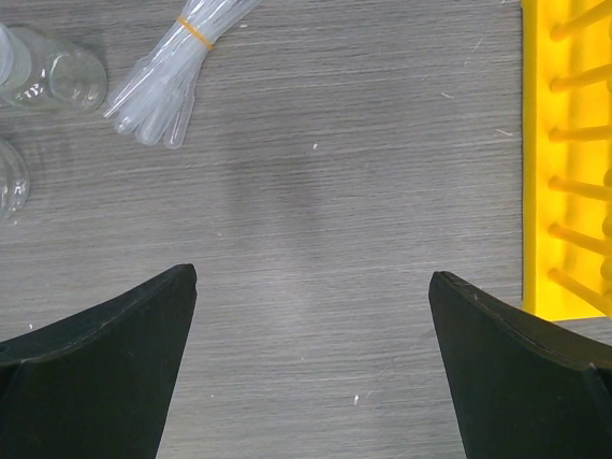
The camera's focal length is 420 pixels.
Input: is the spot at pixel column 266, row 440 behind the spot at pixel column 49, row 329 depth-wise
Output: Yep
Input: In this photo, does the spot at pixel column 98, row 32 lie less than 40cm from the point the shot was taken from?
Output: Yep
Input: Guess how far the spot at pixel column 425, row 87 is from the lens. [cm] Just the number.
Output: 28.1
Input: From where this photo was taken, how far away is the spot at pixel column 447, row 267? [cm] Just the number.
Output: 30.3
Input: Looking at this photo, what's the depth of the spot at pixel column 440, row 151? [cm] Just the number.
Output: 28.9
